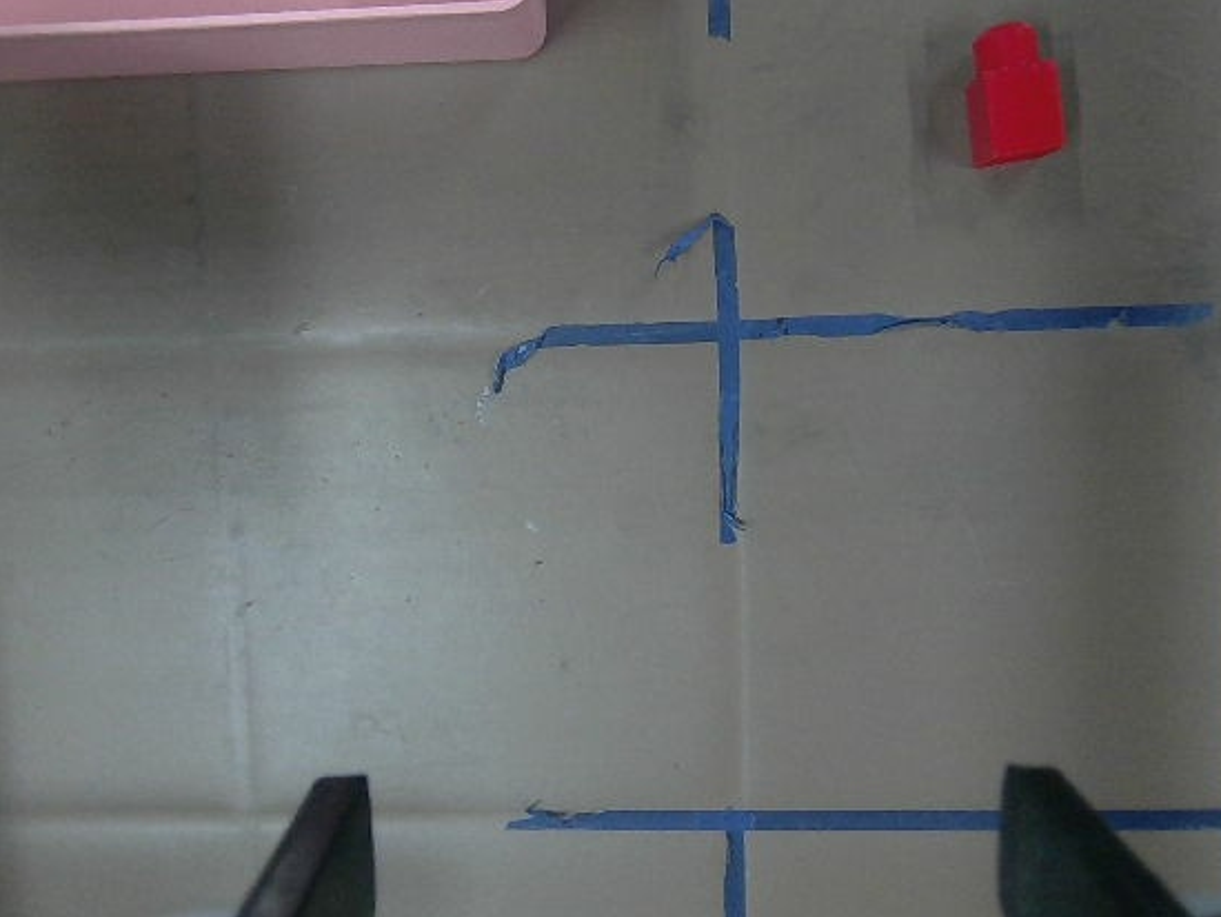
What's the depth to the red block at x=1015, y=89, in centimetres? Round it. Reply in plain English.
In this image, the depth of the red block at x=1015, y=89 is roughly 44 cm.
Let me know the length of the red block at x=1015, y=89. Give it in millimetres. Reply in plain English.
The actual length of the red block at x=1015, y=89 is close to 58 mm.
